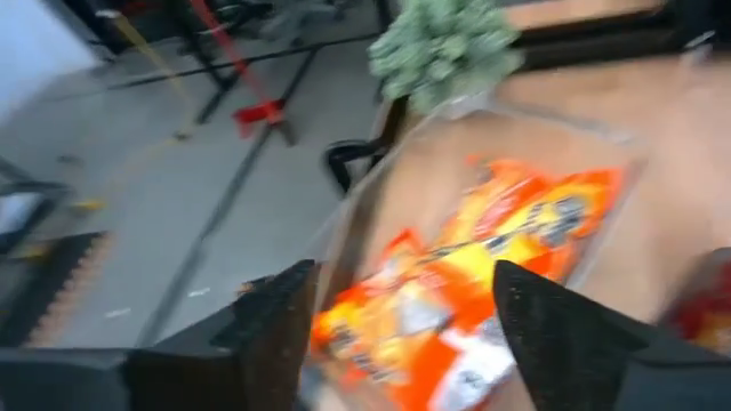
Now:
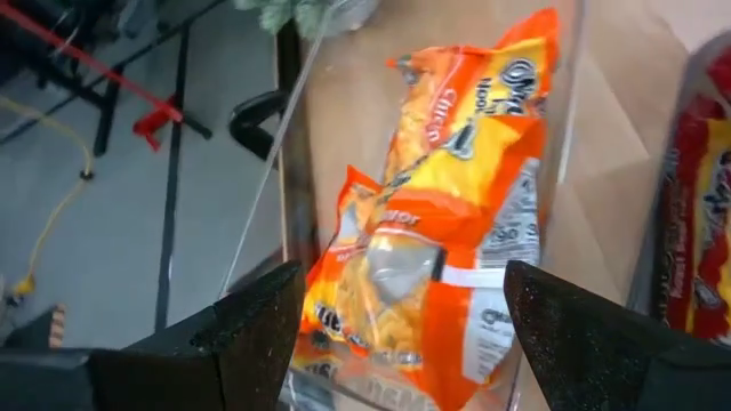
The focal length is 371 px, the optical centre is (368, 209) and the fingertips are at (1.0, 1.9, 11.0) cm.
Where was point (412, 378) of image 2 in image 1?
[395, 393]
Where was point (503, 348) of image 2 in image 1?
[467, 402]
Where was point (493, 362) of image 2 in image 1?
[458, 408]
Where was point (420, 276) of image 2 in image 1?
[430, 326]
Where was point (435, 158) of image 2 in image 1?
[473, 247]
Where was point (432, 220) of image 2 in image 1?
[452, 291]
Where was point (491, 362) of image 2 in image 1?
[456, 408]
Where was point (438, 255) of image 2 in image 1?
[447, 316]
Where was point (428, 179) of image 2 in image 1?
[461, 261]
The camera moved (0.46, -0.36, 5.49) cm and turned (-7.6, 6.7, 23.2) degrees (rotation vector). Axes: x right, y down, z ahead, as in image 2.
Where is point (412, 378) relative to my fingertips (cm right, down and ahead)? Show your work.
In image 1: (395, 393)
Lens distortion: small
Corrected for the turn = (395, 393) rotated by (7.6, -6.7, -23.2) degrees = (409, 319)
Disparity in y = 319 - 378 = -59 px
Pixels from centre = 319 - 209 = 110 px
Depth = (focal length * move down - pixels from centre * move ahead) / disparity = (371 * (-0.36) - 110 * 5.49) / (-59) = (-133.56 - 603.9) / (-59) = -737.46 / (-59) = 12.5 cm
Right of the camera = (x - centre x) * depth / focal length = (412 - 368) * 12.5 / 371 = 1.5 cm
Down from the camera = (y - centre y) * depth / focal length = (378 - 209) * 12.5 / 371 = 5.7 cm
Offset = (right, down, depth) - fingertips = (1.5, 5.7, 12.5) - (1.0, 1.9, 11.0) = (0.5, 3.8, 1.5) cm
Between the fingers? no
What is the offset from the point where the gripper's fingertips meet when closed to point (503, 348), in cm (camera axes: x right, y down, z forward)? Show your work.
In image 1: (467, 402)
Lens distortion: small
Corrected for the turn = (467, 402) rotated by (7.6, -6.7, -23.2) degrees = (472, 298)
Disparity in y = 298 - 348 = -50 px
Pixels from centre = 298 - 209 = 89 px
Depth = (focal length * move down - pixels from centre * move ahead) / disparity = (371 * (-0.36) - 89 * 5.49) / (-50) = (-133.56 - 488.61) / (-50) = -622.17 / (-50) = 12.4 cm
Right of the camera = (x - centre x) * depth / focal length = (503 - 368) * 12.4 / 371 = 4.5 cm
Down from the camera = (y - centre y) * depth / focal length = (348 - 209) * 12.4 / 371 = 4.6 cm
Offset = (right, down, depth) - fingertips = (4.5, 4.6, 12.4) - (1.0, 1.9, 11.0) = (3.5, 2.7, 1.4) cm
Between the fingers? no
